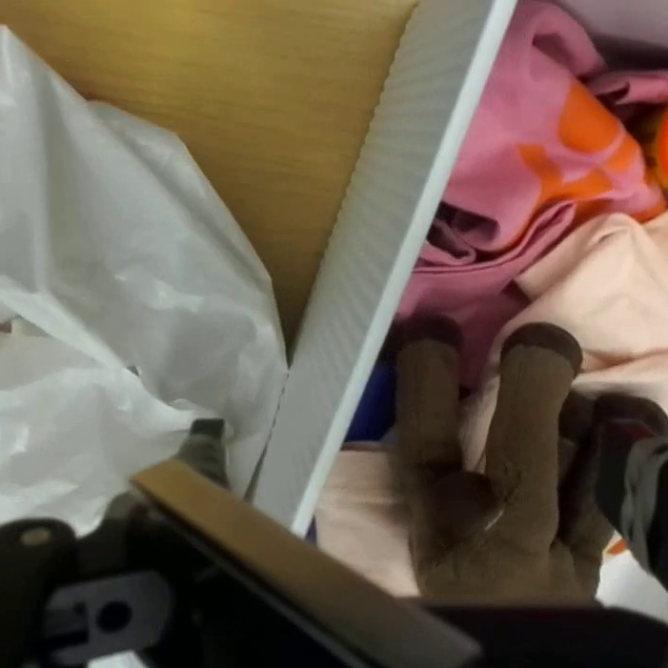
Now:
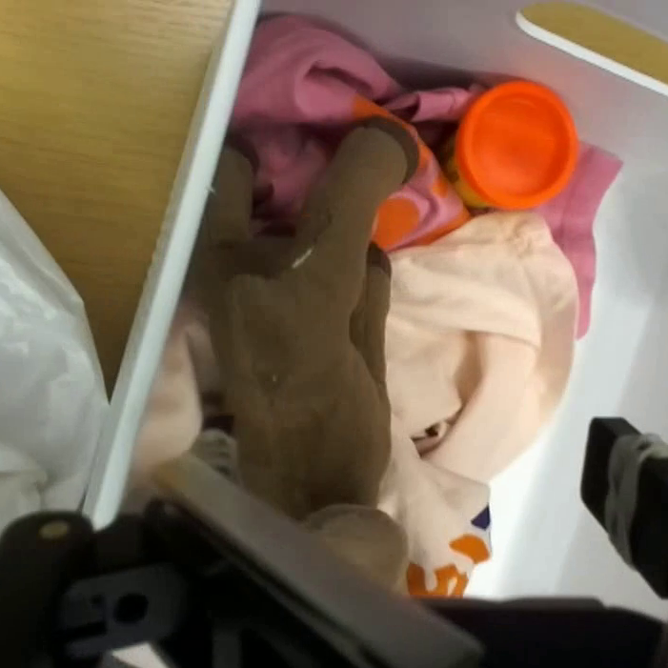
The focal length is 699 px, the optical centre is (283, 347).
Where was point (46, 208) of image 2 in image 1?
[237, 180]
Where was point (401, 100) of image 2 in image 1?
[608, 81]
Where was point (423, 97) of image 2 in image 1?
[633, 82]
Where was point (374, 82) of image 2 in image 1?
[581, 56]
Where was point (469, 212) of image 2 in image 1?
[666, 200]
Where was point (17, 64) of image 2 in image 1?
[218, 43]
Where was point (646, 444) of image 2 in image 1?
on the gripper
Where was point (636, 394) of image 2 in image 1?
out of view
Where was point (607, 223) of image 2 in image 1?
out of view
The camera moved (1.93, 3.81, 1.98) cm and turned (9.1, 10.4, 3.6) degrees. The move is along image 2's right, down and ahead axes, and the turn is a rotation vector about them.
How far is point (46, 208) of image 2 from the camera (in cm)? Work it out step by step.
Same point in image 1: (237, 180)
Lens distortion: small
With the camera's turn undone = (237, 180) rotated by (-9.1, -10.4, -3.6) degrees = (102, 298)
Disparity in y = 298 - 208 = 90 px
Pixels from centre = 298 - 347 = -49 px
Depth = (focal length * move down - pixels from centre * move ahead) / disparity = (699 * 3.81 - (-49) * 1.98) / 90 = (2663.19 - (-97.02)) / 90 = 2760.21 / 90 = 30.7 cm
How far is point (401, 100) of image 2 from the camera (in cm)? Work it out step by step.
Same point in image 1: (608, 81)
Lens distortion: small
With the camera's turn undone = (608, 81) rotated by (-9.1, -10.4, -3.6) degrees = (441, 200)
Disparity in y = 200 - 100 = 100 px
Pixels from centre = 200 - 347 = -147 px
Depth = (focal length * move down - pixels from centre * move ahead) / disparity = (699 * 3.81 - (-147) * 1.98) / 100 = (2663.19 - (-291.06)) / 100 = 2954.25 / 100 = 29.5 cm
